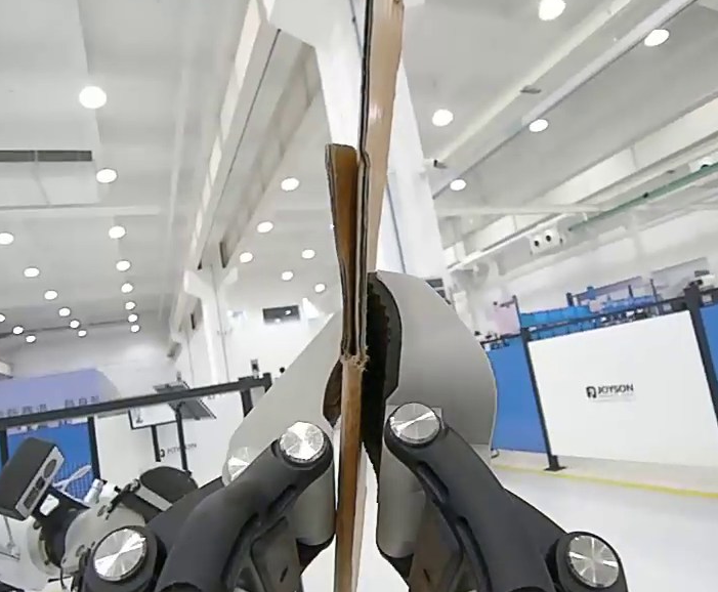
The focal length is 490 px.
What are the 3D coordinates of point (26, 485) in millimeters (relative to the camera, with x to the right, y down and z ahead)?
(-292, 166, 423)

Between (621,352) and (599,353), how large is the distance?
18.7 cm

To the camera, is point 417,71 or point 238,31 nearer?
point 238,31

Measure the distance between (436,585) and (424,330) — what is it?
0.161 feet

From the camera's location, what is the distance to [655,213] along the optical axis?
5.489 m

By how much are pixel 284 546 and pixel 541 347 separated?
4.244m

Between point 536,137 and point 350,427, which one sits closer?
point 350,427

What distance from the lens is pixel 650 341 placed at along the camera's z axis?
309.5 centimetres

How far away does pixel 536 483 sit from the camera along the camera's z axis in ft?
11.693

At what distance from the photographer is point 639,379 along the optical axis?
320.0 centimetres

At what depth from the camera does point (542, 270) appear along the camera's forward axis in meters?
5.948

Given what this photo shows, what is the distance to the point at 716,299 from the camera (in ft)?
8.850

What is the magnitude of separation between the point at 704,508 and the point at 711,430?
53.2cm

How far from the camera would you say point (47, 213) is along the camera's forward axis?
507.8 cm

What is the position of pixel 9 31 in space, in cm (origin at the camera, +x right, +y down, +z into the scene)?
(-234.3, -174.9, 326.4)

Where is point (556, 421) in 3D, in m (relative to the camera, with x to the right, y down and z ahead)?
(1.558, 1.066, 3.946)

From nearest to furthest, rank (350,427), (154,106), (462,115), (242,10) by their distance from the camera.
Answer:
(350,427) < (242,10) < (154,106) < (462,115)

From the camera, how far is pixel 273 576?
0.264ft

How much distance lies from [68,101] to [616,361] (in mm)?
4611

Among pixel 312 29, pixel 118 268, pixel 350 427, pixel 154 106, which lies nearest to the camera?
pixel 350 427

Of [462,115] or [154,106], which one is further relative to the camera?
[462,115]

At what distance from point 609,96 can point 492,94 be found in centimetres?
132.2

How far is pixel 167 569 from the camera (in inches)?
2.61
